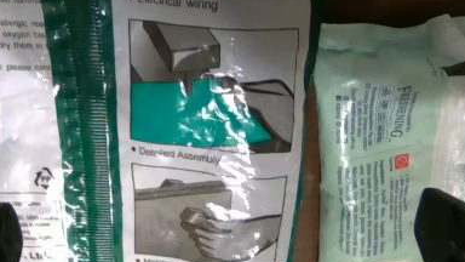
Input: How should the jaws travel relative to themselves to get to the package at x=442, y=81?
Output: 73mm right, 22mm up and 40mm forward, gripper frame.
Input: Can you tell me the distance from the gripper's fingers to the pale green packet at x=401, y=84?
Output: My estimate: 75mm.
